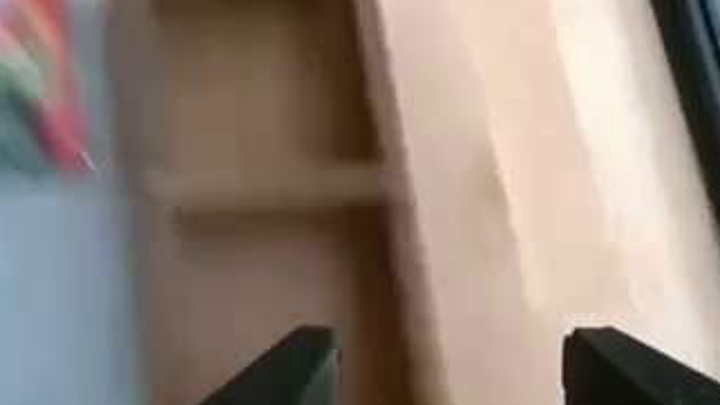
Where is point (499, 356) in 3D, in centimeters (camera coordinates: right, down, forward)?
(5.3, 5.8, 27.3)

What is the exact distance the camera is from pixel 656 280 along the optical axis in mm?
313

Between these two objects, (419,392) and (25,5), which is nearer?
(419,392)

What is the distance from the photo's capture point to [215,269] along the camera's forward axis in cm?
23.4

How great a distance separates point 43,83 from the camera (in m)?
0.225

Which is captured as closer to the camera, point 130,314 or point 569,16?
point 130,314

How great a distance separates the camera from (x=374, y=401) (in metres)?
0.211

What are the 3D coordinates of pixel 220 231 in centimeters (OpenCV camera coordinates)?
(-4.5, 0.9, 23.6)

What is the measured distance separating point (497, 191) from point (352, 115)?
0.088 meters

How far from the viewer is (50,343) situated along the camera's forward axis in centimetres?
21.3

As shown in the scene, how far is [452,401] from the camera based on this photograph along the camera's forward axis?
0.260 meters

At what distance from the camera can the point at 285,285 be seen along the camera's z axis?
0.790 ft

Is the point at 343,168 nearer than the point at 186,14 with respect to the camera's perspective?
Yes

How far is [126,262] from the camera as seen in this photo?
22.1 centimetres

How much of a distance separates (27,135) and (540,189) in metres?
0.190

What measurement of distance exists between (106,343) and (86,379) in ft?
0.038

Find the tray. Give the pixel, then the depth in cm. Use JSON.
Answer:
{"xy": [258, 195], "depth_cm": 19.8}

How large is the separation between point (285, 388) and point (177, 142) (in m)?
0.167
